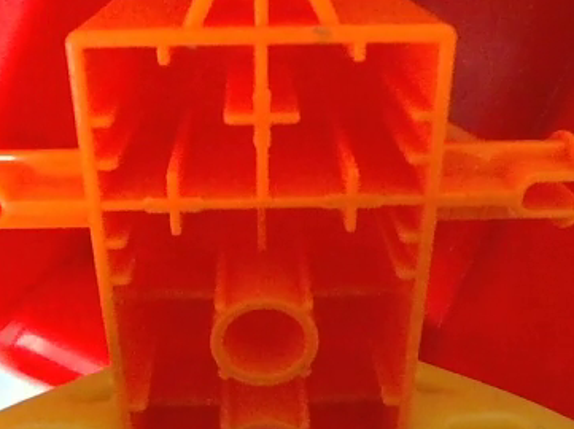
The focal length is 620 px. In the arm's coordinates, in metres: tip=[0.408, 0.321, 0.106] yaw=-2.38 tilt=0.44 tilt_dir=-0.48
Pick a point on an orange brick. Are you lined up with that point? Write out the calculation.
Orange brick: at (261, 255)
Going straight down, the gripper lands at: (261, 392)
Offset right in the picture ≈ 0.004 m
Offset up in the picture ≈ 0.026 m
Picture right, in the arm's axes = (cos(yaw), sin(yaw)) = (cos(-2.38), sin(-2.38)) = (-0.724, -0.690)
Picture up, in the arm's axes = (-sin(yaw), cos(yaw)) = (0.690, -0.724)
Move = offset right * picture right + offset up * picture up = 0.004 * (-0.724, -0.690) + 0.026 * (0.690, -0.724) = (0.015, -0.022) m
Target = tip + move = (0.408, 0.321) + (0.015, -0.022) = (0.423, 0.299) m
Distance to move = sqrt(0.015^2 + (-0.022)^2) = 0.027 m
Lined up (within 0.02 m)? 0.027 >= 0.02, so no
